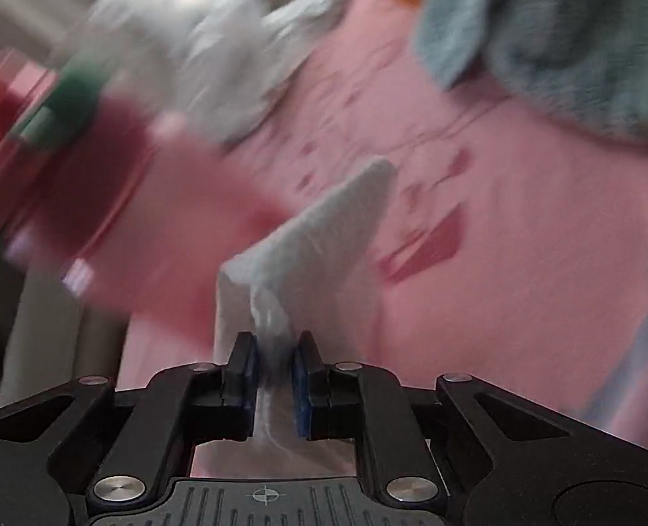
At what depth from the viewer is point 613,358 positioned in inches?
4.82

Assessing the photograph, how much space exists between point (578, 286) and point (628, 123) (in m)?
0.067

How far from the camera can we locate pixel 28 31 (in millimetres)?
403

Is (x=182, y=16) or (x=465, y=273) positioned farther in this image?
(x=182, y=16)

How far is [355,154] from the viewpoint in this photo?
25.2 cm

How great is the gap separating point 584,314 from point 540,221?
0.141 ft

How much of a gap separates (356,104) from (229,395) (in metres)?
0.219

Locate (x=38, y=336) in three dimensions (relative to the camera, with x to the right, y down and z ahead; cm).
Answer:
(-24.9, 6.7, 38.3)

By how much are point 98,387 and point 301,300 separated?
0.180ft

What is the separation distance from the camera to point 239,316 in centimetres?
12.3

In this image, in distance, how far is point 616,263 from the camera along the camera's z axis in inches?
5.42

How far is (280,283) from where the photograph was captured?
0.389ft

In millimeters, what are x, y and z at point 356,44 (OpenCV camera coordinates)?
(24, -145, 309)

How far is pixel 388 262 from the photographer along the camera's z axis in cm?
20.4

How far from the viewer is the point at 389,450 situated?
69 mm

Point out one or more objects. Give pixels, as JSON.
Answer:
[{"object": "bottle", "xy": [128, 186]}]

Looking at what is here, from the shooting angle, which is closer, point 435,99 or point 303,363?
point 303,363

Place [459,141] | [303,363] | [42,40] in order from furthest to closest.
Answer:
[42,40]
[459,141]
[303,363]
